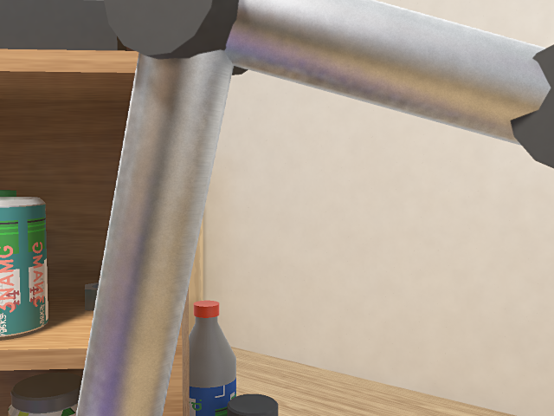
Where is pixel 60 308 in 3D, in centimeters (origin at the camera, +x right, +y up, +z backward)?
(-20.9, -9.7, -53.4)

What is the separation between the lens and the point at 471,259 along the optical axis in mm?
2834

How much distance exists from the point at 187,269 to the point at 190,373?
1.140 feet

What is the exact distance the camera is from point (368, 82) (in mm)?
292

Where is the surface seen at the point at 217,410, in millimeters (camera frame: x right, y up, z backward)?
(-67, -226, -631)

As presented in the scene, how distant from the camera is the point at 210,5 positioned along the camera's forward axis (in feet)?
0.84

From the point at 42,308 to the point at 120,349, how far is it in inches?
7.35

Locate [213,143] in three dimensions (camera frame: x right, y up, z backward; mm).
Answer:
(-35, 35, -306)

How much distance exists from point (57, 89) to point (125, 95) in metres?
0.07

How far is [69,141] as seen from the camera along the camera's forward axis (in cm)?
57.3

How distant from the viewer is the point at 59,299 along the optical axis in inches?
22.55

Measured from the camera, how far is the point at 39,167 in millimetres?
571

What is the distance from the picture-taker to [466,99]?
29.1 cm

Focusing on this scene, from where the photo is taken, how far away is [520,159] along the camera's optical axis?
105.71 inches

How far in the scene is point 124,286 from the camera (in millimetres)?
303
